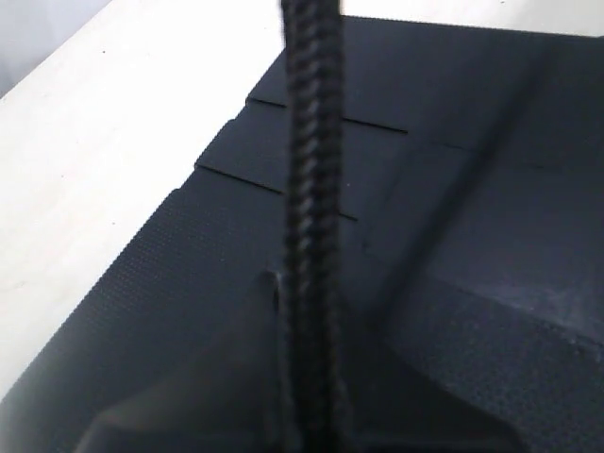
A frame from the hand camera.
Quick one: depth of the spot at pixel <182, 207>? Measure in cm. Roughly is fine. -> about 17 centimeters
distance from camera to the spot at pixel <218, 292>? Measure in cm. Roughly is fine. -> about 14 centimeters
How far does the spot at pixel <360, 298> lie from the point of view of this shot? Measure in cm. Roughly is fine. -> about 13 centimeters
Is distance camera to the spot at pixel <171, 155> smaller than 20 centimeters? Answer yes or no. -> no
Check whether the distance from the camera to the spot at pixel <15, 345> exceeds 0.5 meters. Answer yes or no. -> no
